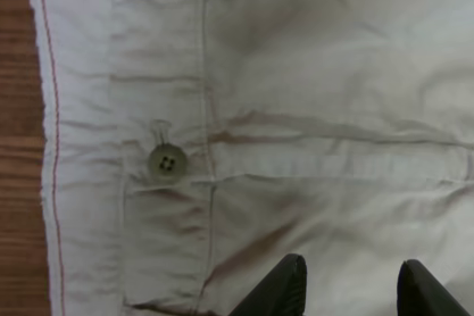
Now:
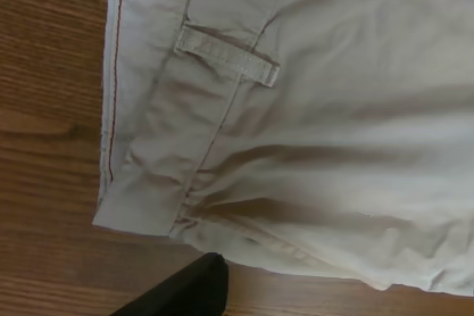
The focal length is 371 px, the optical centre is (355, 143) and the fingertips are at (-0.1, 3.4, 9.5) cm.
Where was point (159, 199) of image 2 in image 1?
out of view
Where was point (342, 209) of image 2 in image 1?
out of view
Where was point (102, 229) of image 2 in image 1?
out of view
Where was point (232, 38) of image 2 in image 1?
[172, 306]
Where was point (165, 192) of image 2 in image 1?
out of view
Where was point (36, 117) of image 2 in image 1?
out of view
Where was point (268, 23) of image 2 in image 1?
[206, 283]
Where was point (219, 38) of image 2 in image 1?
[160, 310]
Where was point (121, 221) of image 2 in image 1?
out of view
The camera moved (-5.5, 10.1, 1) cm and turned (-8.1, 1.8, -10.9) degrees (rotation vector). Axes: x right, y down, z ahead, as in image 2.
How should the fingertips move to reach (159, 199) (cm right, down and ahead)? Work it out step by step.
In image 1: out of view, so can't triangulate
Depth by eye ≈ 22.3 cm
Right of the camera = (x - centre x) · depth / focal length = (159 - 355) · 22.3 / 371 = -11.8 cm
Down from the camera = (y - centre y) · depth / focal length = (199 - 143) · 22.3 / 371 = 3.4 cm
From the fingertips = (right, down, depth) - fingertips = (-11.8, 3.4, 22.3) - (-0.1, 3.4, 9.5) = (-11.7, 0.0, 12.8) cm
Between the fingers? no
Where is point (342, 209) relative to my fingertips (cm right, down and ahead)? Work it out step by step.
In image 1: out of view, so can't triangulate
Depth by eye ≈ 24.0 cm
Right of the camera = (x - centre x) · depth / focal length = (342 - 355) · 24.0 / 371 = -0.8 cm
Down from the camera = (y - centre y) · depth / focal length = (209 - 143) · 24.0 / 371 = 4.3 cm
From the fingertips = (right, down, depth) - fingertips = (-0.8, 4.3, 24.0) - (-0.1, 3.4, 9.5) = (-0.7, 0.9, 14.5) cm
Between the fingers? no
